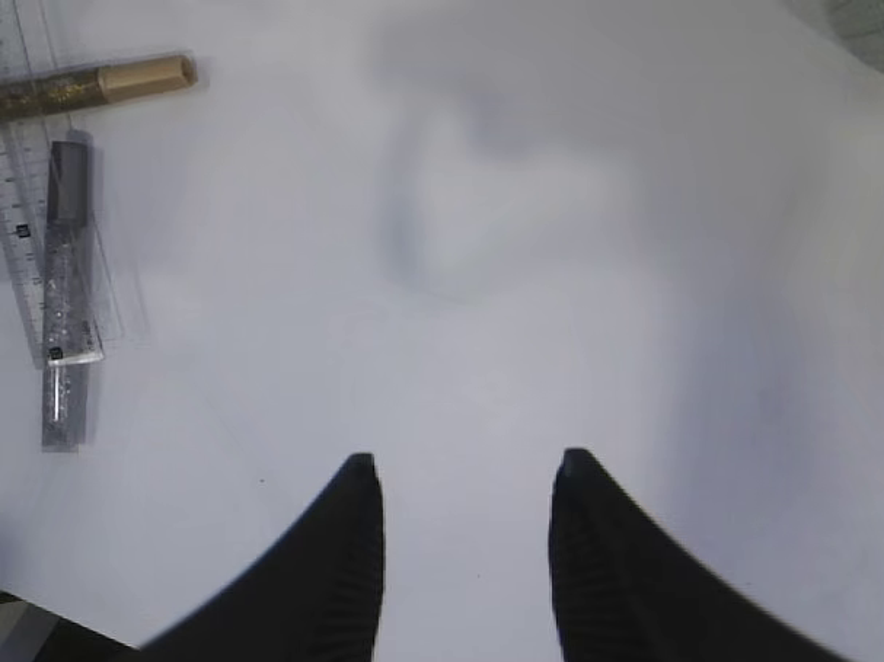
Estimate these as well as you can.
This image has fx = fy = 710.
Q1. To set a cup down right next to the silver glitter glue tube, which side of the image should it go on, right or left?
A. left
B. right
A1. A

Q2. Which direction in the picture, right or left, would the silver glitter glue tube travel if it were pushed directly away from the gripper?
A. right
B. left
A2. B

